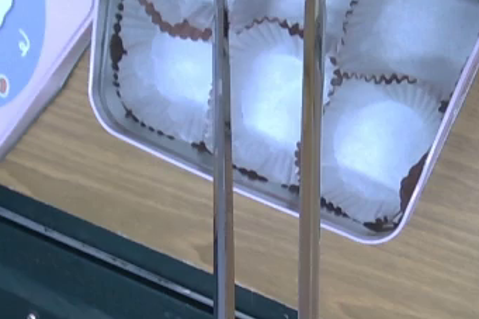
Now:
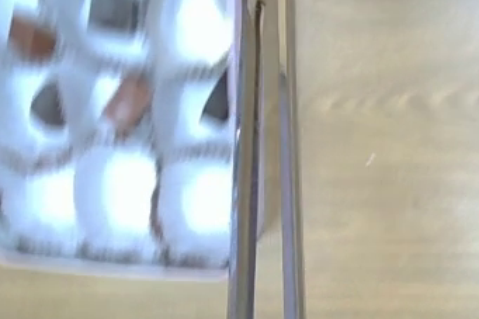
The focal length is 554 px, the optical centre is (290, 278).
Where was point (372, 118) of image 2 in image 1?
out of view
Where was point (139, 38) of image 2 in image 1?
out of view
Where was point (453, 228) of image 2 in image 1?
out of view
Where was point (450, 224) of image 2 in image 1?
out of view
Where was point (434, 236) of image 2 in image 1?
out of view
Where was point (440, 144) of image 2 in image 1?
out of view
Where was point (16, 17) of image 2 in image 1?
out of view
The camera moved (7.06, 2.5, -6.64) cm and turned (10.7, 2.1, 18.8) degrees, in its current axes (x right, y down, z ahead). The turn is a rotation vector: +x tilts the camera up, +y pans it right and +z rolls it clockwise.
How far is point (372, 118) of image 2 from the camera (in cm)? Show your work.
Same point in image 1: out of view, so can't triangulate
Depth ≈ 34.7 cm
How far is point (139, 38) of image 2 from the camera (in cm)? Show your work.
Same point in image 1: out of view, so can't triangulate
Depth ≈ 33.9 cm
